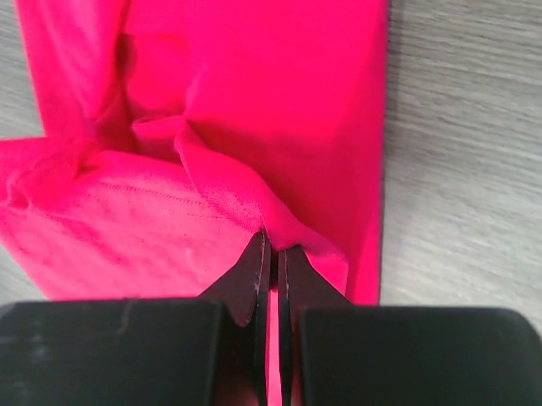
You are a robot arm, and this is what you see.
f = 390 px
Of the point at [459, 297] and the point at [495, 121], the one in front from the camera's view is the point at [495, 121].
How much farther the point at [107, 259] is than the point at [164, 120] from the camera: 4.3 centimetres.
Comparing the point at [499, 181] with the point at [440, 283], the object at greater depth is the point at [440, 283].
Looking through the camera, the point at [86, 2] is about 18.4 centimetres away.
